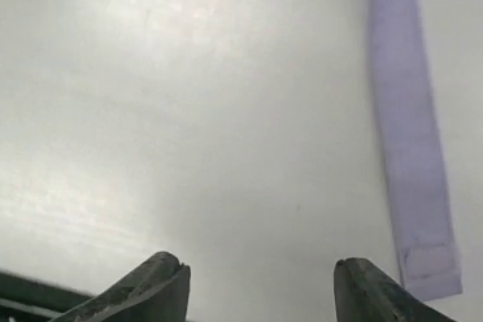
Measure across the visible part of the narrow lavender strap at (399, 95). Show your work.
Physical size ≈ 3.1 cm
Endpoints: (371, 100), (433, 91)
Size in pixels = √((433 − 371)² + (100 − 91)²) = 63 px
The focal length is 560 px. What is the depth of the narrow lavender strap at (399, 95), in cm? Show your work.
Depth = focal length × physical size ÷ size in pixels = 560 × 3.1 ÷ 63 = 27.6 cm
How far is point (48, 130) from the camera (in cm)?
26.4
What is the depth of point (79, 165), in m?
0.267
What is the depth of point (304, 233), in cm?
27.8
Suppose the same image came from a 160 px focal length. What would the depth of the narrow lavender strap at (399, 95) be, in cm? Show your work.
Depth = focal length × physical size ÷ size in pixels = 160 × 3.1 ÷ 63 = 7.9 cm
